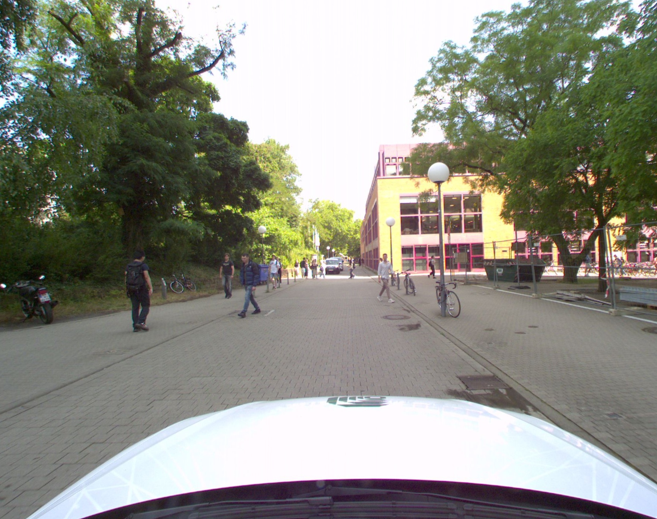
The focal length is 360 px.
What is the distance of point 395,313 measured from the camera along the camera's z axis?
1062cm

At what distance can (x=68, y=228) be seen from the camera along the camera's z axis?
1433cm

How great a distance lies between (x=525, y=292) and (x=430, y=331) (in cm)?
735

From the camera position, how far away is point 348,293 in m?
17.5

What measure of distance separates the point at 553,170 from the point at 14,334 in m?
14.4

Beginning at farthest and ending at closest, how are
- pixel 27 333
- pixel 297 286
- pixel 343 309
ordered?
pixel 297 286 > pixel 343 309 > pixel 27 333

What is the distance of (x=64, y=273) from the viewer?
12.9 meters

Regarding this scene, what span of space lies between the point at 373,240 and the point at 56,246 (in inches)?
1362

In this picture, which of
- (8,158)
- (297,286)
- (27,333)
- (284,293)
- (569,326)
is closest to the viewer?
(569,326)

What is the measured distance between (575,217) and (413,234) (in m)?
24.2

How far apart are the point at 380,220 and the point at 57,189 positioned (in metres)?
27.3

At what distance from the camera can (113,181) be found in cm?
1472

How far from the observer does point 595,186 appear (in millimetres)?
10641

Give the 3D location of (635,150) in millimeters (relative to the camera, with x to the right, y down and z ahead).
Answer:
(6356, -2213, 7064)

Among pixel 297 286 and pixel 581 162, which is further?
pixel 297 286

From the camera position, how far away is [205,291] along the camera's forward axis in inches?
713

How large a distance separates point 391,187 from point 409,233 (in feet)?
16.2

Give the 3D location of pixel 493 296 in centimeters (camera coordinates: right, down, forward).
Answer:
(614, 138, 1302)

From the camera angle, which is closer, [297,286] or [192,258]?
[192,258]

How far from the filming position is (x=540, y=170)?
10463 millimetres

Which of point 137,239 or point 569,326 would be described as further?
point 137,239

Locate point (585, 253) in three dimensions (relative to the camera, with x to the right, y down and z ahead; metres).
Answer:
(14.29, -0.31, 19.18)

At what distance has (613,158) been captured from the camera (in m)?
7.29
